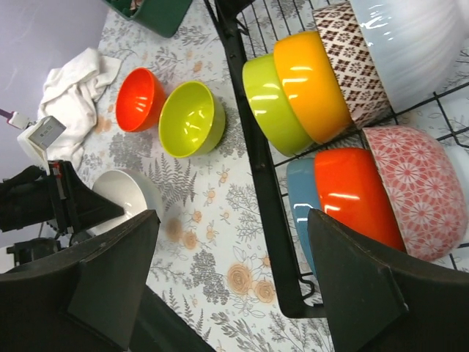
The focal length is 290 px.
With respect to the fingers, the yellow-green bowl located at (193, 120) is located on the left.
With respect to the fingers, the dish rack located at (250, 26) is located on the right.
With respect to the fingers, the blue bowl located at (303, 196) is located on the right.
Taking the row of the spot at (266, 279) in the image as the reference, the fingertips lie above it.
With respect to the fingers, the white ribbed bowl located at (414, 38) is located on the right.
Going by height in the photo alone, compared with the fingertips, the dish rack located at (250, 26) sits higher.
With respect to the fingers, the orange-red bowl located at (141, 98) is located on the left.
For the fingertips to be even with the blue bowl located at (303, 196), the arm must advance 4.9 cm.
